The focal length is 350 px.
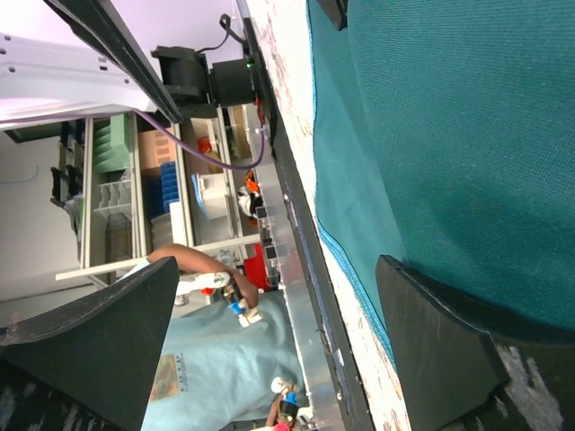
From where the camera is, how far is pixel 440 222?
4.17 inches

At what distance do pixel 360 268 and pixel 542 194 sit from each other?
147 millimetres

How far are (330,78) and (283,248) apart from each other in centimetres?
50.4

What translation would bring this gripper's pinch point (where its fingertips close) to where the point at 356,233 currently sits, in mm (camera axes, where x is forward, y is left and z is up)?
(58, -45, 10)

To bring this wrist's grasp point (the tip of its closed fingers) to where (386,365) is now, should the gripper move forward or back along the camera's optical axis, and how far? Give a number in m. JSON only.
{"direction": "forward", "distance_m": 0.060}

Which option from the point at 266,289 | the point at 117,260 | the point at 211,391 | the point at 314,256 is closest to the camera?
the point at 314,256

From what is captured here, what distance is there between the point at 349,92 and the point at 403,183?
0.073 metres

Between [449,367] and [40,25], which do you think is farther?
[40,25]

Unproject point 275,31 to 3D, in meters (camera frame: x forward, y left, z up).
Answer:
(0.343, 0.014, 0.181)

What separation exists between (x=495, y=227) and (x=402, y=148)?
0.135 ft

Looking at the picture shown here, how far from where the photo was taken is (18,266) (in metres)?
2.448

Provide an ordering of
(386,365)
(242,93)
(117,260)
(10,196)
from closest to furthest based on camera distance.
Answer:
(386,365) < (242,93) < (117,260) < (10,196)

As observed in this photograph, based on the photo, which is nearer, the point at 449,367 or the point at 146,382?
the point at 449,367

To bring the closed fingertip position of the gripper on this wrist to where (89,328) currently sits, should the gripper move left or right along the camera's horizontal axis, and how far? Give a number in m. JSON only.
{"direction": "left", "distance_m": 0.042}

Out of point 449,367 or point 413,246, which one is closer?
point 449,367

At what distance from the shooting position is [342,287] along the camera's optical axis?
0.279 metres

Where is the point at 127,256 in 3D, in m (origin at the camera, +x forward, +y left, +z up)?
(2.357, 1.093, -0.262)

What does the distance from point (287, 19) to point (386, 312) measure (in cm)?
24.6

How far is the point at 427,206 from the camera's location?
0.110 m

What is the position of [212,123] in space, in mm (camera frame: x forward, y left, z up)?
(2740, 603, 730)

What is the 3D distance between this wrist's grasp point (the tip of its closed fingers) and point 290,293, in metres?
0.575

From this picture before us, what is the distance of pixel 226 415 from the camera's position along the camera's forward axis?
3.217ft

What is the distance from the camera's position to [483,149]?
0.084 m

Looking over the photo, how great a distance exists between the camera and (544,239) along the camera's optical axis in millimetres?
75

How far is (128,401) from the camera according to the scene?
0.103 meters

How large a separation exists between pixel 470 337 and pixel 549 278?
0.023 m

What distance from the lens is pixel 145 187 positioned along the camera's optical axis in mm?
2580
